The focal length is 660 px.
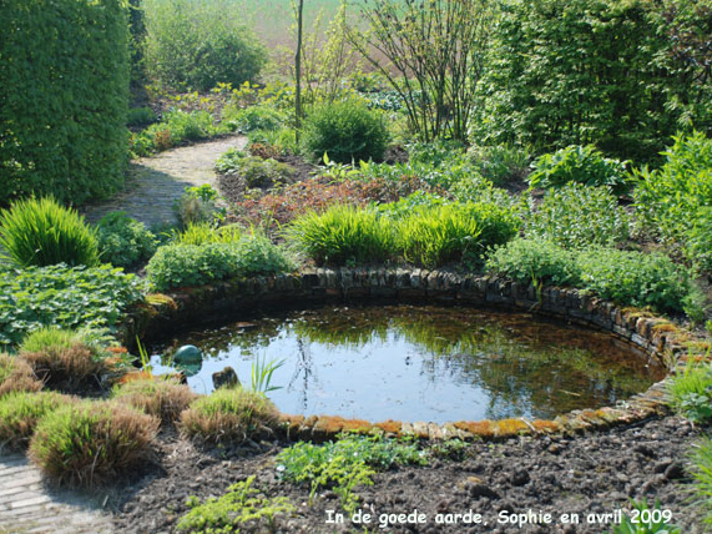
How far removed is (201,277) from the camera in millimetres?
5999

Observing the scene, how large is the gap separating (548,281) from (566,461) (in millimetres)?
2873

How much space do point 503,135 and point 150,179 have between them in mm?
5429

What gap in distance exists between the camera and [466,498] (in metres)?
3.00

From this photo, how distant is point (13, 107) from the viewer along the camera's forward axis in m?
7.16

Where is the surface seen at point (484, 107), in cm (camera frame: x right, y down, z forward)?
(208, -257, 1056)

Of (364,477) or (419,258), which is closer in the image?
(364,477)

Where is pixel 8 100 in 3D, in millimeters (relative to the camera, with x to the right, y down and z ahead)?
(-3735, -1788, 7082)

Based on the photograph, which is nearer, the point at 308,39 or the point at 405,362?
the point at 405,362

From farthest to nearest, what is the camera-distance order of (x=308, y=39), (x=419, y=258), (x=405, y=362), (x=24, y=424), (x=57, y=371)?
(x=308, y=39)
(x=419, y=258)
(x=405, y=362)
(x=57, y=371)
(x=24, y=424)

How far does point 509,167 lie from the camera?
9.04 meters

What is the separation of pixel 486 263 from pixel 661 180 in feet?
6.43

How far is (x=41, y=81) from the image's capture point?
7.33 meters

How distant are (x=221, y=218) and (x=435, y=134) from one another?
17.4 feet

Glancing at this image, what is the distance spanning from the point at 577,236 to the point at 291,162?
5.59 m

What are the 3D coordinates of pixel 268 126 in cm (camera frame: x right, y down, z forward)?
(-189, -304, 1424)

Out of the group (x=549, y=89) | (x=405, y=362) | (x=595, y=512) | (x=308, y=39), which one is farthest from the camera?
(x=308, y=39)

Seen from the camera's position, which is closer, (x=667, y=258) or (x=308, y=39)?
(x=667, y=258)

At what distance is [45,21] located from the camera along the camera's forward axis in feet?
24.0

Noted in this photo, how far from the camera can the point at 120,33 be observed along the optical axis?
884 cm

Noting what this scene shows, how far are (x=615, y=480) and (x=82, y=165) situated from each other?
7.07m

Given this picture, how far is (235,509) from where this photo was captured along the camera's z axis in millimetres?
2866

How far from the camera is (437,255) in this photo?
6.44 m
